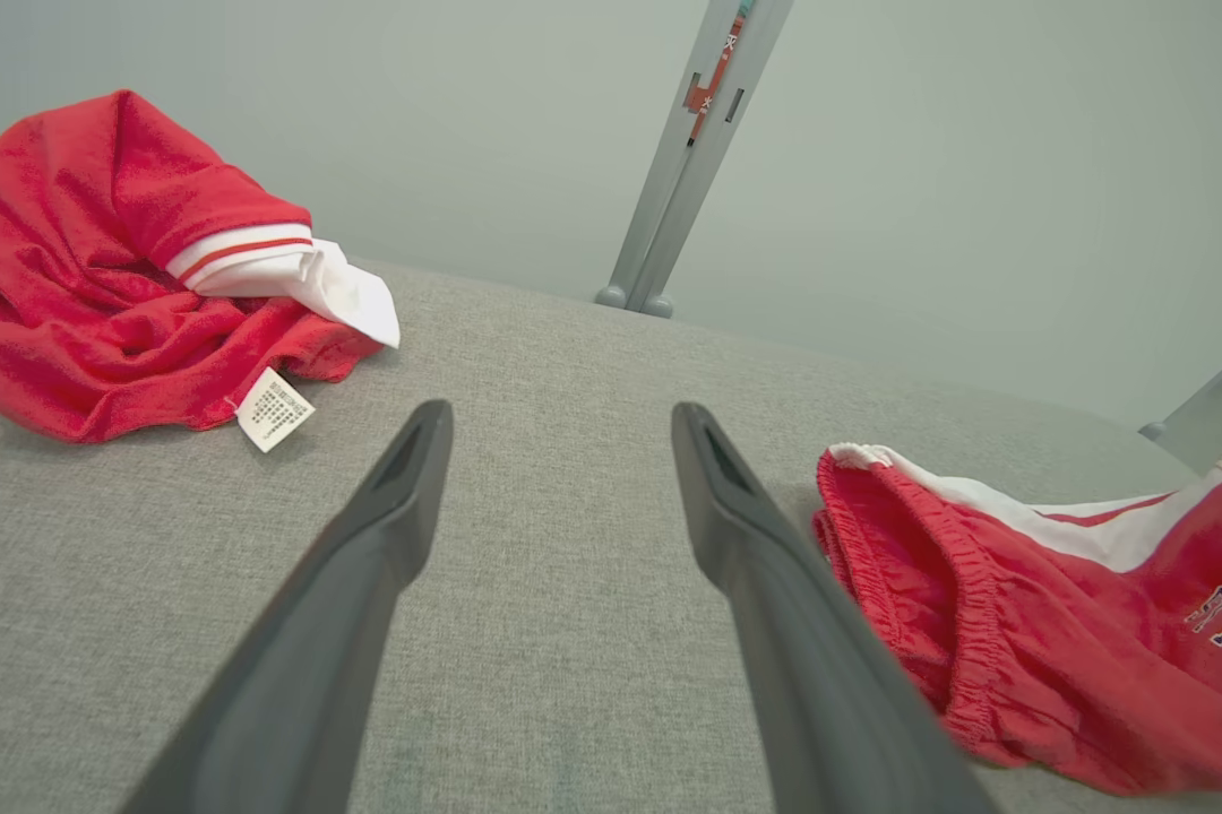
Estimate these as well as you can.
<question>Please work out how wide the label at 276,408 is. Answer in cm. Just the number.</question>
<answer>2.6</answer>
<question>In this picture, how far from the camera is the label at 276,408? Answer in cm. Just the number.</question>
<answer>22.5</answer>
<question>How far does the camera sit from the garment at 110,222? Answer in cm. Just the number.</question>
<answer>24.2</answer>
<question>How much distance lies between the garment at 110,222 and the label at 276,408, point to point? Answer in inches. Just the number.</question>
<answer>4.8</answer>
